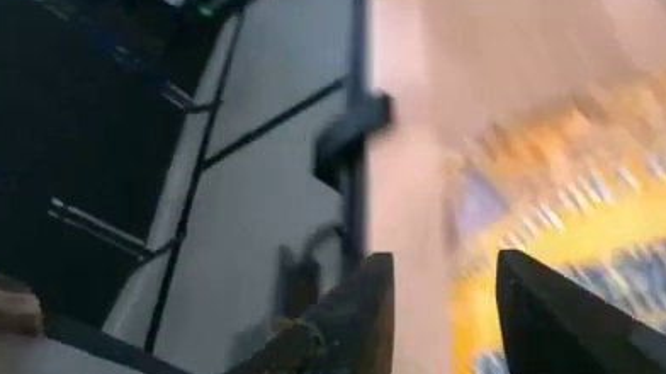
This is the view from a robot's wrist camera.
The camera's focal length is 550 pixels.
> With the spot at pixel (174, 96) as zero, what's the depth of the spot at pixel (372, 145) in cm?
-249 cm
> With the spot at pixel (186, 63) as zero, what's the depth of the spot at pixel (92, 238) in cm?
-60 cm
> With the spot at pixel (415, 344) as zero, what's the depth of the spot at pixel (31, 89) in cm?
212 cm
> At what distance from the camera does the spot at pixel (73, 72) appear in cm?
249 cm
